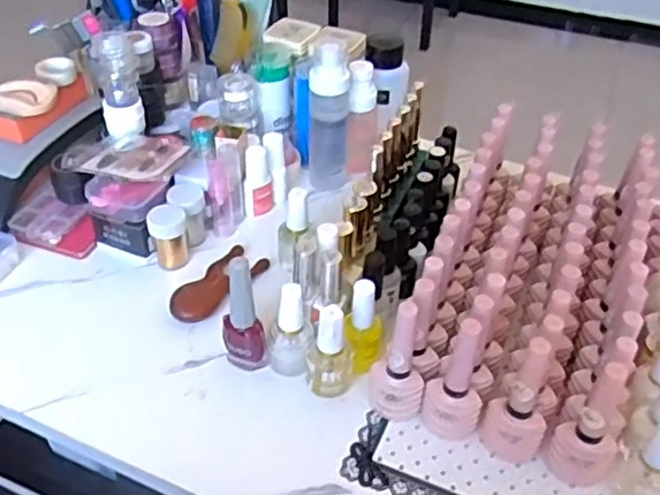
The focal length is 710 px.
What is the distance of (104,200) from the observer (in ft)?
1.876

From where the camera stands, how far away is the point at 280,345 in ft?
1.607

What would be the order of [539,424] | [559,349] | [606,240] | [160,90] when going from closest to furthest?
[539,424] < [559,349] < [606,240] < [160,90]

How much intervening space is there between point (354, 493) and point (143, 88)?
1.290 ft

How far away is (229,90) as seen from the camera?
25.53 inches

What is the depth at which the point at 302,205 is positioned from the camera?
0.552 m

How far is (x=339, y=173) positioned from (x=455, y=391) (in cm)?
28.1

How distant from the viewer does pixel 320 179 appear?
0.669 meters

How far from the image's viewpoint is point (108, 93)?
1.977 feet

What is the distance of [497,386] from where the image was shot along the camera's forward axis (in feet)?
1.529

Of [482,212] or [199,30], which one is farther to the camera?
[199,30]

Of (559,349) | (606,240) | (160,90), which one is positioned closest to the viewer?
(559,349)

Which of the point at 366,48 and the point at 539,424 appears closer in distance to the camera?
the point at 539,424

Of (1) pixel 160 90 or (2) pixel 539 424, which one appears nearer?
(2) pixel 539 424

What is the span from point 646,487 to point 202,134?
421 mm

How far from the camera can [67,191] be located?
0.605 metres

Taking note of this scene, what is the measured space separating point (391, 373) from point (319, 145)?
0.264 m

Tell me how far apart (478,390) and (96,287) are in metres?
0.324

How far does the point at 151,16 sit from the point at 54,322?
11.15 inches

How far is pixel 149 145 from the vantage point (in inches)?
23.26

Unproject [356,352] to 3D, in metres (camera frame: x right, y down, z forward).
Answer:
(0.019, 0.074, 0.498)

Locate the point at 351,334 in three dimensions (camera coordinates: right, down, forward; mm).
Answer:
(15, 60, 493)

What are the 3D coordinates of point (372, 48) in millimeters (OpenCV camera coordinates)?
(39, -181, 647)
